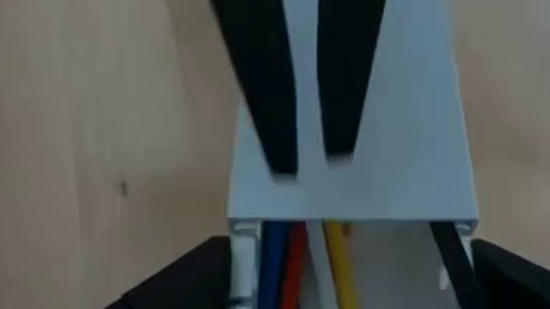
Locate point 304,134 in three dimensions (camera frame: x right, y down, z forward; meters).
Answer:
(0.006, -0.004, 0.097)

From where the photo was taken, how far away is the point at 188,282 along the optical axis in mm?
81

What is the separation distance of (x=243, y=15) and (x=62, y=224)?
4.82 inches

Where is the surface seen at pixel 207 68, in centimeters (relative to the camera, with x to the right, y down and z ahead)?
(-2.6, -3.4, 19.8)

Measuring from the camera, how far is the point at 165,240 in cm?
16.4

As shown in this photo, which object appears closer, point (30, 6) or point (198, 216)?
point (198, 216)

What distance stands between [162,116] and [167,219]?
0.042 metres

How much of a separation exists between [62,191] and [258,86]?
0.399 feet

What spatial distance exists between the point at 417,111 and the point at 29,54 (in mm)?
173

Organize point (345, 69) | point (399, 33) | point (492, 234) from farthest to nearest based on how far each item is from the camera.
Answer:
1. point (492, 234)
2. point (399, 33)
3. point (345, 69)

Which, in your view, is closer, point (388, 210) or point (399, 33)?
point (388, 210)

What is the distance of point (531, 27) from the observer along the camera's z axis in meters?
0.195

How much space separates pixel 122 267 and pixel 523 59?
0.167 meters

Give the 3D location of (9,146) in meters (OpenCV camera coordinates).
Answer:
(-0.099, -0.003, 0.188)

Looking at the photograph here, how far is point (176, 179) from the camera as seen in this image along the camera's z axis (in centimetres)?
17.5

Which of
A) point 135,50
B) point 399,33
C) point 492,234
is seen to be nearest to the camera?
point 399,33

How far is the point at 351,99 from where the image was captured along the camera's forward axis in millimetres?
81

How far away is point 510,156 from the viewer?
0.168m

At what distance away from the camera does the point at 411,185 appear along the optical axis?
0.092m

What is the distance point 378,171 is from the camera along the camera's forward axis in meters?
0.093

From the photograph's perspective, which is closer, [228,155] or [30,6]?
[228,155]

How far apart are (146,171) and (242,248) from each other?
0.311 ft

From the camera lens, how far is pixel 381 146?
9.6 centimetres
